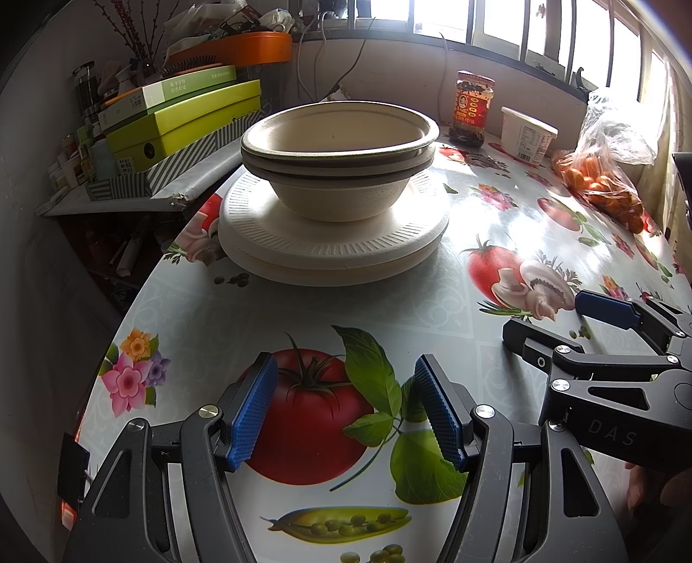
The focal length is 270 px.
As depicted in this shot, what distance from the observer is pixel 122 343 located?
12.3 centimetres

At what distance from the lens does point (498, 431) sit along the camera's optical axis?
0.201 ft

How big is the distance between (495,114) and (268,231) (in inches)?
25.17

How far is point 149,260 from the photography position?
586 mm

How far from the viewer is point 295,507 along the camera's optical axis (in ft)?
0.268

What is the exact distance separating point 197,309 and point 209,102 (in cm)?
35.6

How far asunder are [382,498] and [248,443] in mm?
60

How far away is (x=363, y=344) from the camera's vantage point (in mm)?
135

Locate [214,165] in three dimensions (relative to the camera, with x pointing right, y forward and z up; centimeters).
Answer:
(-18.5, 31.5, 17.8)

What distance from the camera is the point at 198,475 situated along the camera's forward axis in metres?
0.047

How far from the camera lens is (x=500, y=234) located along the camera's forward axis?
20.2 centimetres

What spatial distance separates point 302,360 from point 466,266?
0.128 m

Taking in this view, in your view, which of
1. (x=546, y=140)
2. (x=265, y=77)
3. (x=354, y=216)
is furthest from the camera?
(x=265, y=77)

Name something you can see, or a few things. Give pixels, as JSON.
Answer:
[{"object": "orange tray", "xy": [242, 46]}]

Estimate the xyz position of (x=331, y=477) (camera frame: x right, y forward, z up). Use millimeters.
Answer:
(-5, 92, -78)

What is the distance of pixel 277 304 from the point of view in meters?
0.151

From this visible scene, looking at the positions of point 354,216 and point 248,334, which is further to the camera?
point 354,216

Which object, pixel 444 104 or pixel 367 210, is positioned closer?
pixel 367 210
